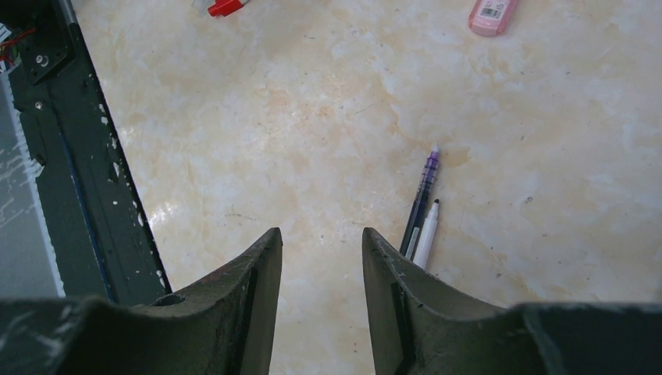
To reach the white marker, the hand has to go right.
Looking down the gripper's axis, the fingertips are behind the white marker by 4.1 centimetres.
